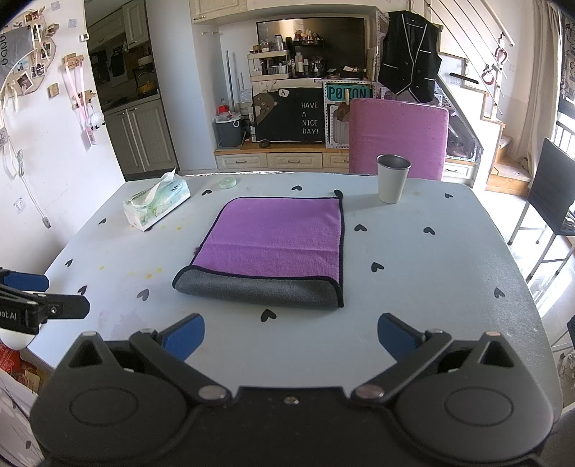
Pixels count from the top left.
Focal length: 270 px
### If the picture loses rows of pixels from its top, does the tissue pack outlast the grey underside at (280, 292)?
no

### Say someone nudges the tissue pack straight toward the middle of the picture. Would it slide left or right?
right

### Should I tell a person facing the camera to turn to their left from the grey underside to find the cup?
yes

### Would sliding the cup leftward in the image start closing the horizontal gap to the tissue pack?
yes

